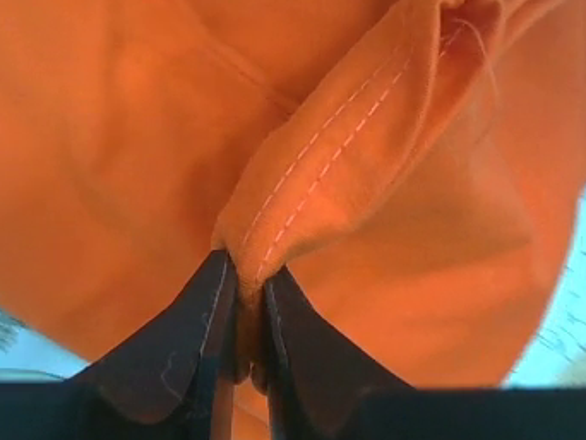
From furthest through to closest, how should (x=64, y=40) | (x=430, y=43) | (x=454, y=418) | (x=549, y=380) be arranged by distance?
(x=549, y=380) → (x=64, y=40) → (x=430, y=43) → (x=454, y=418)

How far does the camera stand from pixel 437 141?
157mm

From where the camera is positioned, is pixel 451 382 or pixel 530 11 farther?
pixel 451 382

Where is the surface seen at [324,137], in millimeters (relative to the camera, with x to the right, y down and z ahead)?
(6, -17, 135)

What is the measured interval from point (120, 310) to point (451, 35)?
0.124 meters

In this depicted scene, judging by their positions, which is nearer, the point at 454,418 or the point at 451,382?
the point at 454,418

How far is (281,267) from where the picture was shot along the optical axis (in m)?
0.131

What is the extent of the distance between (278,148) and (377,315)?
0.079 meters

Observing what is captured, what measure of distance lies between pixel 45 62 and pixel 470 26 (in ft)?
0.379

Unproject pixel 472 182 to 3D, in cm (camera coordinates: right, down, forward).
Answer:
(4.7, -1.0, 17.8)

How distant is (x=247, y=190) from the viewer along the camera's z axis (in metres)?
0.139

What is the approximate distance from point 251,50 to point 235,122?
0.074ft

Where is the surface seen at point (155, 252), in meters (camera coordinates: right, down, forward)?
(-0.041, 0.010, 0.200)

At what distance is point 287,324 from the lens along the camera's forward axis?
0.332 feet

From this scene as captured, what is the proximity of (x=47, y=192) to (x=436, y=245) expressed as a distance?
0.369 ft

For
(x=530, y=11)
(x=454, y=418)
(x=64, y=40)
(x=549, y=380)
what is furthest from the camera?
(x=549, y=380)

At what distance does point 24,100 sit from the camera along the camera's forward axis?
18.4 cm

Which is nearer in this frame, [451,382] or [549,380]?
[451,382]

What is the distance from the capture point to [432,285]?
0.203 meters

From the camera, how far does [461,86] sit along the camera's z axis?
140 millimetres

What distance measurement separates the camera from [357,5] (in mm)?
210

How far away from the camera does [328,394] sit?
0.245 ft

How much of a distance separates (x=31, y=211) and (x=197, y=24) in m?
0.073
